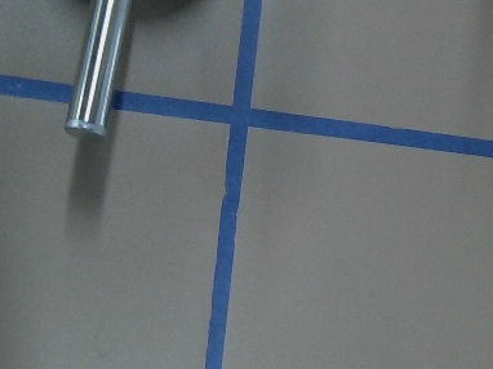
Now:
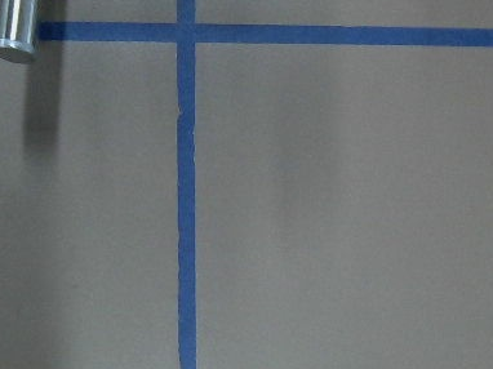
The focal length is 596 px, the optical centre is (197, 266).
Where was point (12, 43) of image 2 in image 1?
[85, 124]
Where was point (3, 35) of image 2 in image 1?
[77, 116]
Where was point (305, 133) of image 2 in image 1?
[342, 225]
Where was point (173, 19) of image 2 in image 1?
[229, 102]
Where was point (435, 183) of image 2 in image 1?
[457, 284]
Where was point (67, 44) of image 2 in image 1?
[122, 113]
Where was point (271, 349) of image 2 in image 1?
out of view
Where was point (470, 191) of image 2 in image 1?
[487, 294]
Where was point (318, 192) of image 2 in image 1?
[348, 282]
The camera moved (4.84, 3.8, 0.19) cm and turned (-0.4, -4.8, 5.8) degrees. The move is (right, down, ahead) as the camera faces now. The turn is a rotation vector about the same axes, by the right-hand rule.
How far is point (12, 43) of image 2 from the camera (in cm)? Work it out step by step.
Same point in image 1: (85, 124)
Lens distortion: small
Corrected for the turn = (85, 124) rotated by (0.4, 4.8, -5.8) degrees = (122, 131)
Disparity in x = 122 - 12 = 110 px
Pixels from centre = 122 - 197 = -75 px
Depth = (focal length · move right - pixels from centre · move ahead) / disparity = (596 · 4.84 - (-75) · 0.19) / 110 = (2884.64 - (-14.25)) / 110 = 2898.89 / 110 = 26.4 cm
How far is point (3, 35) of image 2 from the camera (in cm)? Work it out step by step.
Same point in image 1: (77, 116)
Lens distortion: small
Corrected for the turn = (77, 116) rotated by (0.4, 4.8, -5.8) degrees = (113, 124)
Disparity in x = 113 - 3 = 110 px
Pixels from centre = 113 - 197 = -84 px
Depth = (focal length · move right - pixels from centre · move ahead) / disparity = (596 · 4.84 - (-84) · 0.19) / 110 = (2884.64 - (-15.96)) / 110 = 2900.6 / 110 = 26.4 cm
